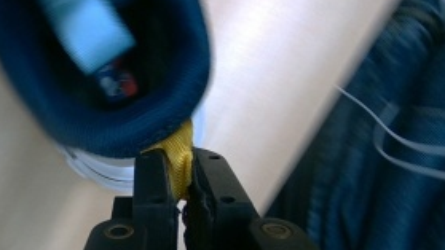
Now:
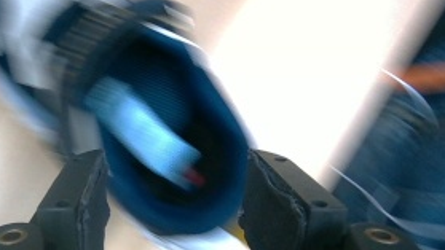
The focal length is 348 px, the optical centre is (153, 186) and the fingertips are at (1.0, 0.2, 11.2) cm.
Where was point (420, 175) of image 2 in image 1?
[429, 87]
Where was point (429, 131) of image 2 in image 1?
[441, 30]
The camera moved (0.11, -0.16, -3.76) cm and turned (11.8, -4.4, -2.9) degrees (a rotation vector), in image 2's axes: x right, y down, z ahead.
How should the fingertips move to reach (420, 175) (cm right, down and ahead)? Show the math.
Same point in image 1: (429, 87)
Lens distortion: small
Corrected for the turn = (429, 87) rotated by (-11.8, 4.4, 2.9) degrees = (468, 172)
Disparity in x = 468 - 420 = 48 px
Pixels from centre = 468 - 153 = 315 px
Depth = (focal length * move right - pixels from centre * move ahead) / disparity = (348 * 0.11 - 315 * (-3.76)) / 48 = (38.28 - (-1184.4)) / 48 = 1222.68 / 48 = 25.5 cm
Right of the camera ≈ 19.9 cm
Down from the camera ≈ -0.8 cm
Offset = (right, down, depth) - fingertips = (19.9, -0.8, 25.5) - (1.0, 0.2, 11.2) = (18.9, -1.0, 14.3) cm
Between the fingers? no
